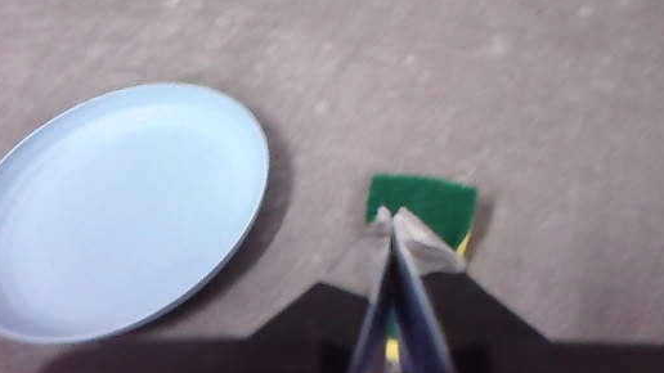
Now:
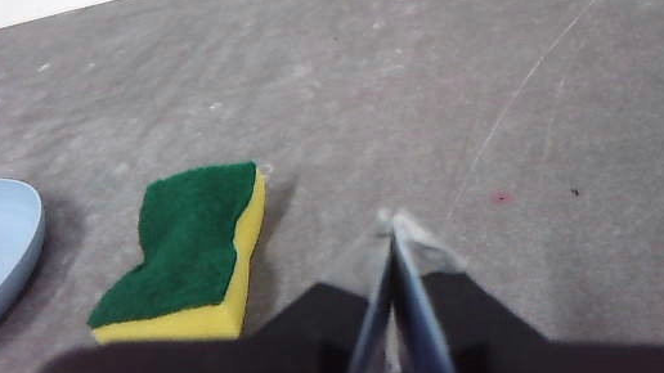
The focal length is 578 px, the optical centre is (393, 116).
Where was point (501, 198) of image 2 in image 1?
out of view
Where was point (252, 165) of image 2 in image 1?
[473, 190]
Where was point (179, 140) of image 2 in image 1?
[376, 93]
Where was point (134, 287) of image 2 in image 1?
hidden
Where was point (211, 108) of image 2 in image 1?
[407, 61]
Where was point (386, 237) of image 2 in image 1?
on the gripper
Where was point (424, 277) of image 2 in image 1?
on the gripper
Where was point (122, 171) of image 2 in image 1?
[323, 112]
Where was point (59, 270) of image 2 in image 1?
[276, 211]
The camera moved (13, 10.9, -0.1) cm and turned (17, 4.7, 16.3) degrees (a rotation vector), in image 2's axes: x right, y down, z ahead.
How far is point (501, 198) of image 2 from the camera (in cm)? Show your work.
Same point in image 1: out of view, so can't triangulate
Depth by eye ≈ 30.9 cm
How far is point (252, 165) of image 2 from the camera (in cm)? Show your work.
Same point in image 1: (473, 190)
Lens distortion: small
With the camera's turn undone = (473, 190) rotated by (-17, -4.7, -16.3) degrees = (474, 351)
Disparity in x = 474 - 252 = 222 px
Pixels from centre = 474 - 393 = 81 px
Depth = (focal length * move right - pixels from centre * move ahead) / disparity = (578 * 13 - 81 * (-0.1)) / 222 = (7514 - (-8.1)) / 222 = 7522.1 / 222 = 33.9 cm
